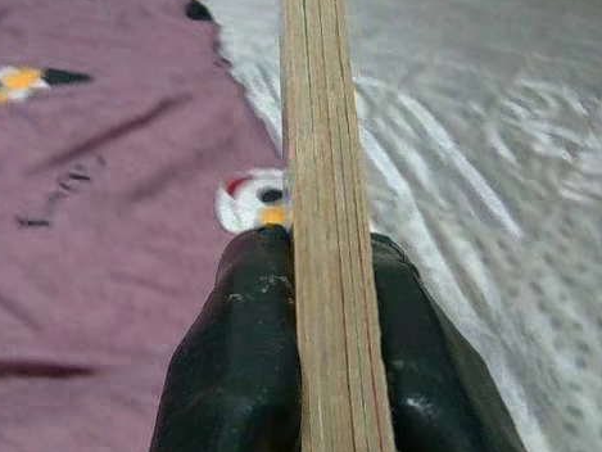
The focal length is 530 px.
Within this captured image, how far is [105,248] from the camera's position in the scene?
1.125ft

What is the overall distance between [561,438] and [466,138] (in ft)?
1.017

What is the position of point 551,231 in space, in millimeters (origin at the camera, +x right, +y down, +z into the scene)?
(195, 4, 417)

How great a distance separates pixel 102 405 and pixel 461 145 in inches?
15.60

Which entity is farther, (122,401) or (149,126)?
(149,126)

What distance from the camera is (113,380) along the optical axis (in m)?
0.263

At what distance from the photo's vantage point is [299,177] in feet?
0.237

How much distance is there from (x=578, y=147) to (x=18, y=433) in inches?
20.41

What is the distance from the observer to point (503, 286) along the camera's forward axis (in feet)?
1.211

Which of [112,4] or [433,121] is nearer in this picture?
[433,121]

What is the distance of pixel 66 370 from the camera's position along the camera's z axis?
0.267 m

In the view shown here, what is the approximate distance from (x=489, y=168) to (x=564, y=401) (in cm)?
23.5

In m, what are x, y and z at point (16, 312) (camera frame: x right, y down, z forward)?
(-0.164, 0.050, 0.293)

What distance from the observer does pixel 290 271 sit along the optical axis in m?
0.075

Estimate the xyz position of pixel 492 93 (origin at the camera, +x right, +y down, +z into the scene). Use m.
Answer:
(0.216, -0.151, 0.599)

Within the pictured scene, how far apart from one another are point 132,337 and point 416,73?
482mm

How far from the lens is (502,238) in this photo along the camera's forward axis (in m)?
0.409

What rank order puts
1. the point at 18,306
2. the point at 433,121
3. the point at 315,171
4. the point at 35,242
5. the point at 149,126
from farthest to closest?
the point at 433,121 → the point at 149,126 → the point at 35,242 → the point at 18,306 → the point at 315,171

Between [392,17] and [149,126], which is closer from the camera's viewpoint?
[149,126]

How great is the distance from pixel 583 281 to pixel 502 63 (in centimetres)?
38.2

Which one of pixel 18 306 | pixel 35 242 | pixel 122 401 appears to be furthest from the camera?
pixel 35 242

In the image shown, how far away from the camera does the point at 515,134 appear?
0.532 metres

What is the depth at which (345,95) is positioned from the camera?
8.0 centimetres
